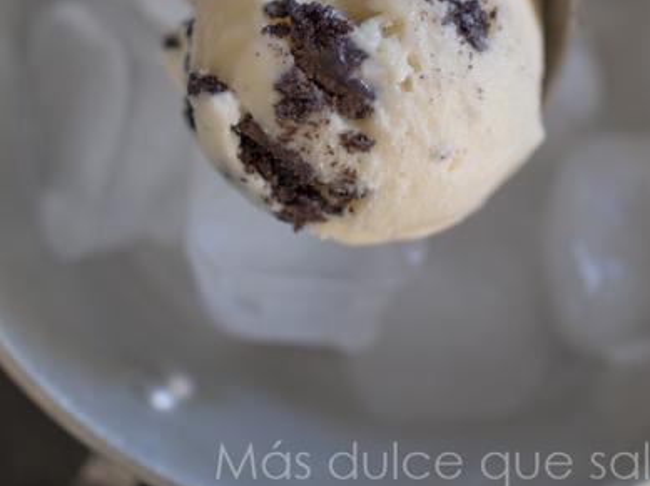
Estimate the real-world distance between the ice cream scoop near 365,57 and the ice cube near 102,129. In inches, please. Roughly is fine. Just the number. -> 3
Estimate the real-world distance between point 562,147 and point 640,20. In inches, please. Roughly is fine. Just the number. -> 1
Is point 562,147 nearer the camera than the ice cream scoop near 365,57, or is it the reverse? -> ice cream scoop near 365,57
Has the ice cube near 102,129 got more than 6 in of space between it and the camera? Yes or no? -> Yes.
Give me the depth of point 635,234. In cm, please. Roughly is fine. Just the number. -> 30
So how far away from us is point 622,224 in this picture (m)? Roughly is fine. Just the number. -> 0.30
